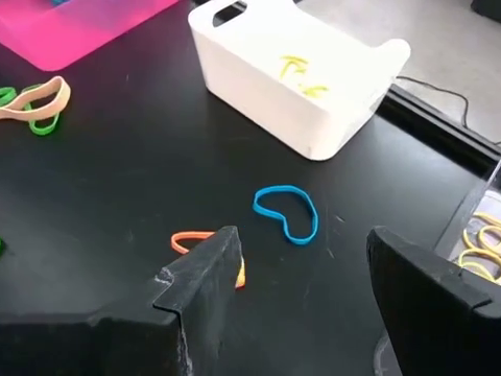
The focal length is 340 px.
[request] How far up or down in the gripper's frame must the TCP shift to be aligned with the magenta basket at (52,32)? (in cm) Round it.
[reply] 8 up
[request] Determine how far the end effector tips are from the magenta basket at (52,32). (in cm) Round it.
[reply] 39
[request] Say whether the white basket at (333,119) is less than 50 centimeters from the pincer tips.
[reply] Yes.
